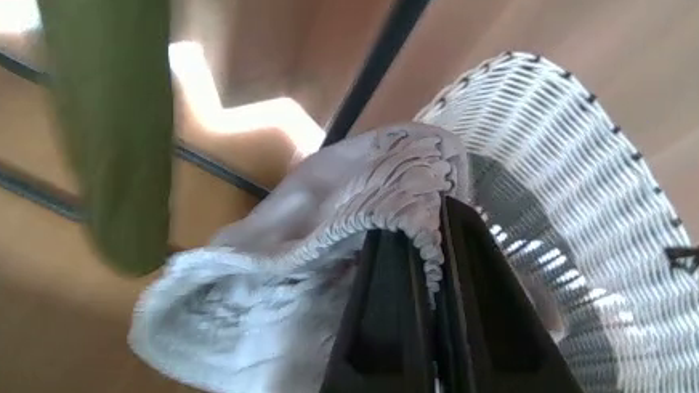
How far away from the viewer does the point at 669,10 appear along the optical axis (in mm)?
578

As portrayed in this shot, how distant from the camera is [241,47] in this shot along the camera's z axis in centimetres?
80.5

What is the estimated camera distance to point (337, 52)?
30.91 inches

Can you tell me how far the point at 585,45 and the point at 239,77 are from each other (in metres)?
0.520

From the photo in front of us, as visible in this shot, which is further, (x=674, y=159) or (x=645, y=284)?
(x=674, y=159)

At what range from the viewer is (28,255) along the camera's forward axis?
0.670 meters

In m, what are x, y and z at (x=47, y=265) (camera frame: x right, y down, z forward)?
(-0.377, 0.087, 0.671)

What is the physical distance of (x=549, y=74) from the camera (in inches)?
20.75

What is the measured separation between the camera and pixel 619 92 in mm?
679

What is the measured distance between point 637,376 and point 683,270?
0.445 feet

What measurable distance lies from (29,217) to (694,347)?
771mm

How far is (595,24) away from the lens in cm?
61.7

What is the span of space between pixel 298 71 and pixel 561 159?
0.440 meters

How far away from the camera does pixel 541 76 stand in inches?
20.95

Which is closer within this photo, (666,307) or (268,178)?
(666,307)

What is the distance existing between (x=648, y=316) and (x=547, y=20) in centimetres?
36.0

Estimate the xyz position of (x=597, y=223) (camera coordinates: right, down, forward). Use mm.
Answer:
(275, 30, 561)

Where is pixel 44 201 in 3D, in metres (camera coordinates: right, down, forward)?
(-0.392, 0.008, 0.698)

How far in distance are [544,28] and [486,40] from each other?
0.075 meters

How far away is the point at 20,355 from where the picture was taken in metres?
0.630
